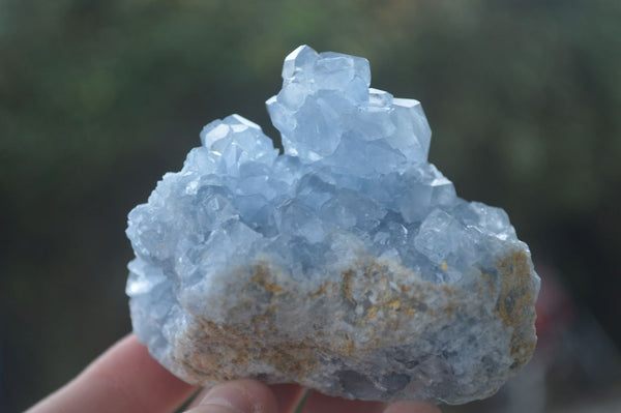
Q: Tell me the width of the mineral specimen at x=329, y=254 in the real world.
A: ~89 millimetres
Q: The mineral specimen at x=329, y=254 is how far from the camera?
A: ~210 millimetres
